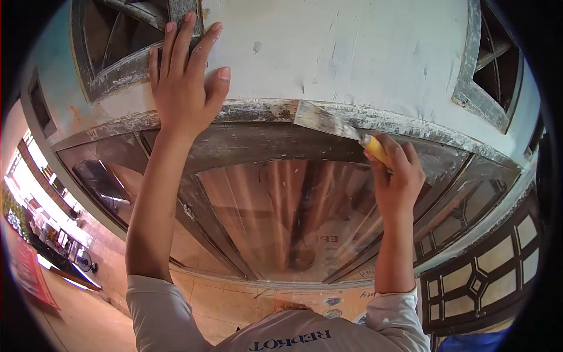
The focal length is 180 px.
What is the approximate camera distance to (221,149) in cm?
30.4

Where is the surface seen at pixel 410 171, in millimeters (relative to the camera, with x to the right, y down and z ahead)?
(172, -10, 181)

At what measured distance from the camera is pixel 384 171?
217 mm

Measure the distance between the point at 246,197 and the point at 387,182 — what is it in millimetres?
665

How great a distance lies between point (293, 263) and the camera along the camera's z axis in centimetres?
166.9

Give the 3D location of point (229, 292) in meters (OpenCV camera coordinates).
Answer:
(-0.501, 1.266, 1.675)

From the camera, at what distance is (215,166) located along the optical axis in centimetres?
33.6

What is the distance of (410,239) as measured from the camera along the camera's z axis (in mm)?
234

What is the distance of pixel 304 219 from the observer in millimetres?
1093

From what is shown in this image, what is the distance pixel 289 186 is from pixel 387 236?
49.6 centimetres

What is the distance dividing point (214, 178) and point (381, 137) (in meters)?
0.634

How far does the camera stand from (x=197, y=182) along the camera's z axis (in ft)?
1.299

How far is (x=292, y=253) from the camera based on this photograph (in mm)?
1565

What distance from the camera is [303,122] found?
18.3cm

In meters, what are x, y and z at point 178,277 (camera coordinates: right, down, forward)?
(-1.260, 1.296, 1.860)
